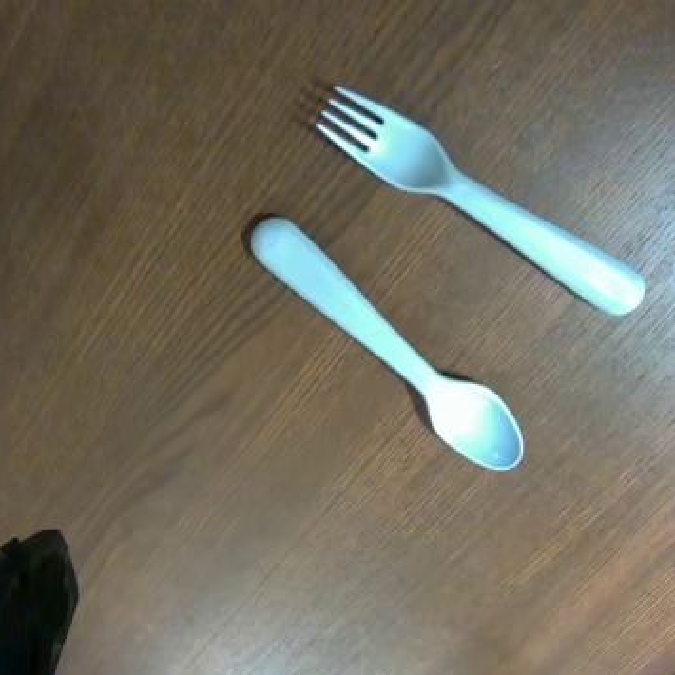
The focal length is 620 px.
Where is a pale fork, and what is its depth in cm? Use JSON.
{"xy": [396, 149], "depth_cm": 25.1}
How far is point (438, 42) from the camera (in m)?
0.242
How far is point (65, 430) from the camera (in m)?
0.298
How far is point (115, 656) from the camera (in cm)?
34.8
